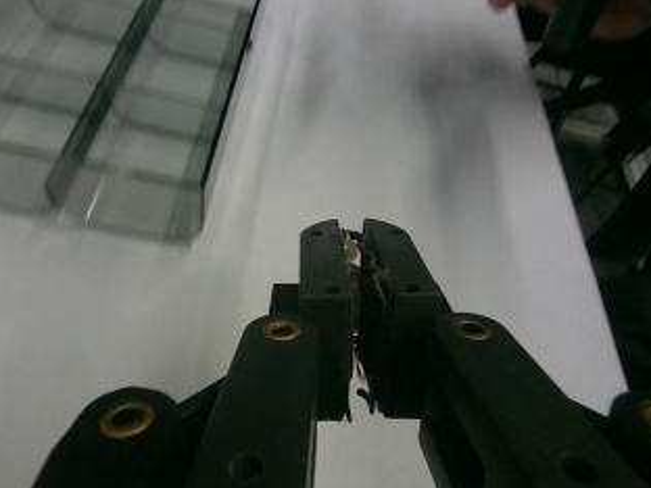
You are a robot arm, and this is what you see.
viewer distance to pixel (x=159, y=441) (m)	0.05
camera-to-pixel (x=5, y=313) distance (m)	0.17
nearest to cam (pixel (x=224, y=276)|pixel (x=88, y=38))	pixel (x=224, y=276)
pixel (x=71, y=293) distance to camera (m)	0.18
camera proximity pixel (x=13, y=74) vs pixel (x=159, y=409)	pixel (x=159, y=409)
